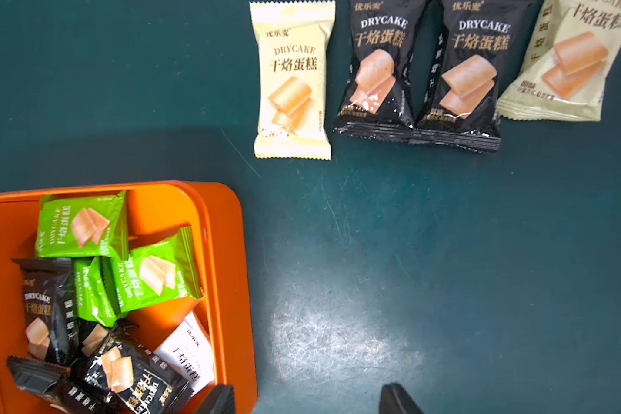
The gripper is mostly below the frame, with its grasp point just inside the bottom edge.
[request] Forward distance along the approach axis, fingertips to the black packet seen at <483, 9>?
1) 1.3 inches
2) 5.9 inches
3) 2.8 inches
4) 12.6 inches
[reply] 2
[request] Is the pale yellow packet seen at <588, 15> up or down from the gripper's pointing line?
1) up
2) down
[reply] 1
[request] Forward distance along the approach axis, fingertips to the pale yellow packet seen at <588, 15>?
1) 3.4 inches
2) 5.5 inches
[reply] 2
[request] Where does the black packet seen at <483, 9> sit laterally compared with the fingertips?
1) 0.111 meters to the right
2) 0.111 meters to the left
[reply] 1
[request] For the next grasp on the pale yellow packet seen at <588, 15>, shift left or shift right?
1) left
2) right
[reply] 2
